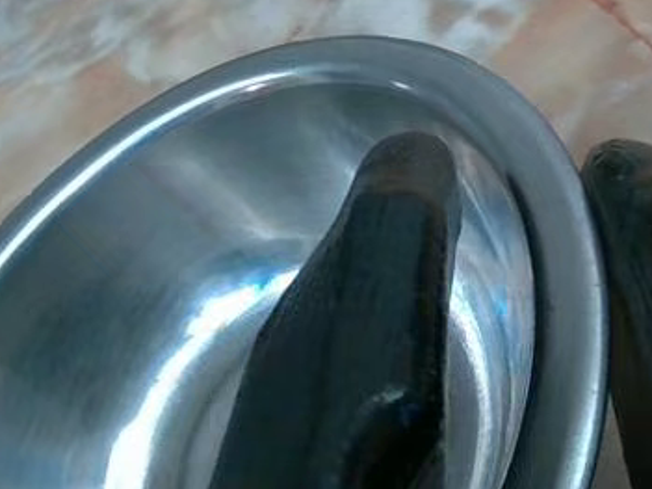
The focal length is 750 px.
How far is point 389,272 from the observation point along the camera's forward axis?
2.70 inches

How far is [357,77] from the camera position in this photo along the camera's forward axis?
13.2 cm

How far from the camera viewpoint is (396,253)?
70 mm

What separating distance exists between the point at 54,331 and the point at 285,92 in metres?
0.068

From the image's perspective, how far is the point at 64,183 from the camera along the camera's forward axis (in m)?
0.157

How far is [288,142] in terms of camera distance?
151 mm

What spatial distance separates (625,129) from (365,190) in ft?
0.286

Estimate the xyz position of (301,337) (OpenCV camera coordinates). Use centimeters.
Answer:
(-0.2, 0.8, 6.6)

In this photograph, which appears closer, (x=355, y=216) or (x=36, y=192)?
(x=355, y=216)

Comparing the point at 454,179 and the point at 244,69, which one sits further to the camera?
the point at 244,69

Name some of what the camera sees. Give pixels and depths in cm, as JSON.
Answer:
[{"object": "bowl", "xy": [47, 326], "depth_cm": 15.9}]

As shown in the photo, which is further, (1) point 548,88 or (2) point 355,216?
(1) point 548,88

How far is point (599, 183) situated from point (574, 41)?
91mm

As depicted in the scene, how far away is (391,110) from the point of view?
13.1 centimetres

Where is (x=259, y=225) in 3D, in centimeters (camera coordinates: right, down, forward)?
(-1.4, -0.4, 16.6)

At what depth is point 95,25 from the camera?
31.5 cm

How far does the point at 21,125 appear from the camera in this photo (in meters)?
0.295

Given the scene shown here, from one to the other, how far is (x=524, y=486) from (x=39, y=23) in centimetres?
33.7
